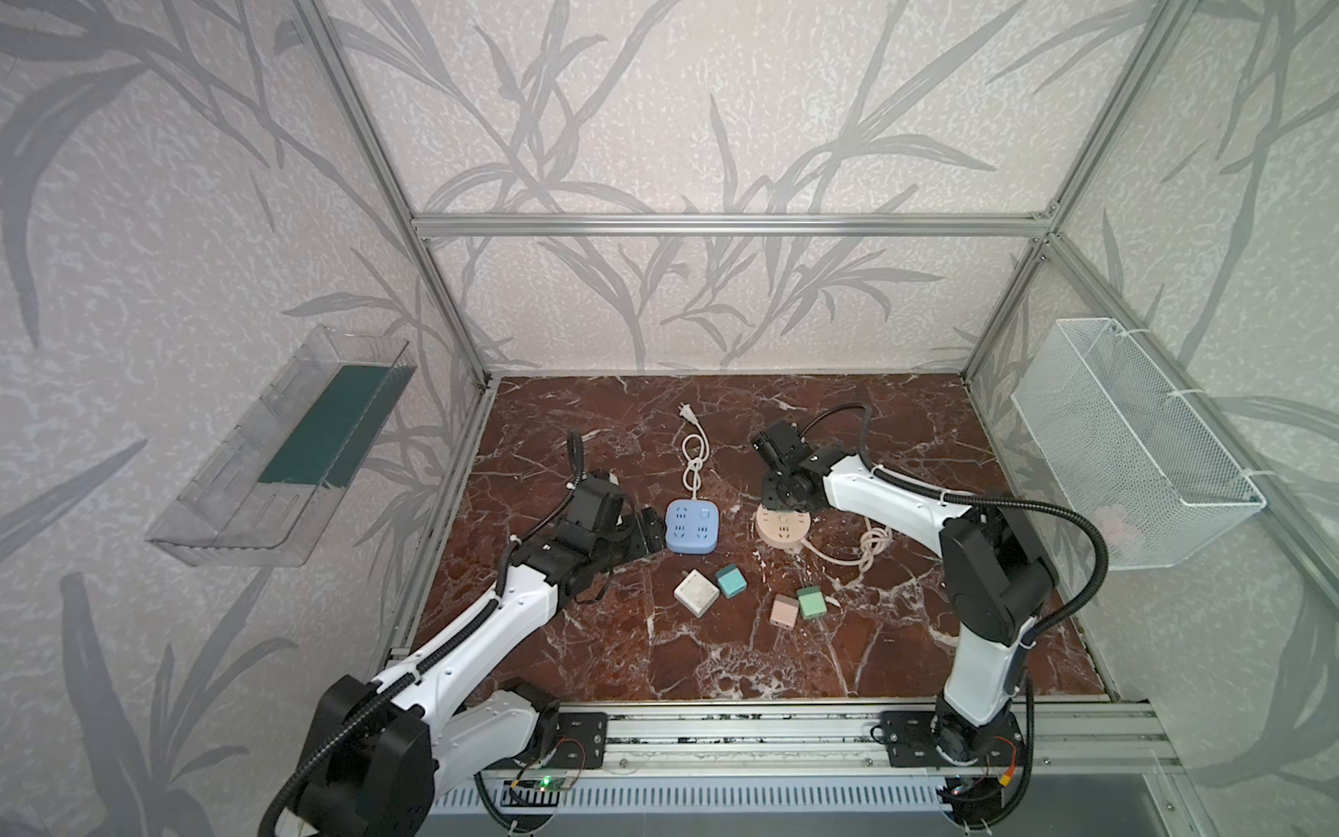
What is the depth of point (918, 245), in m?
1.038
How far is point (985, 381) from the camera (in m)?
1.248
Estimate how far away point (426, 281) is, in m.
1.036
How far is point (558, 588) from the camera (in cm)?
57.1
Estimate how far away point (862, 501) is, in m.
0.625
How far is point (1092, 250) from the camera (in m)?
0.904
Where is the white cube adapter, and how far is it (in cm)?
(697, 593), 86.7 cm
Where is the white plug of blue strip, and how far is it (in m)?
(685, 411), 1.144 m
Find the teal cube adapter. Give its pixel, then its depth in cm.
(733, 582), 89.3 cm
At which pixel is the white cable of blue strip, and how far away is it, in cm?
(694, 448), 110.2 cm
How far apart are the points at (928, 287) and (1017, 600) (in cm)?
79.0
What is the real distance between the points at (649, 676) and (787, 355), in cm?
77.0
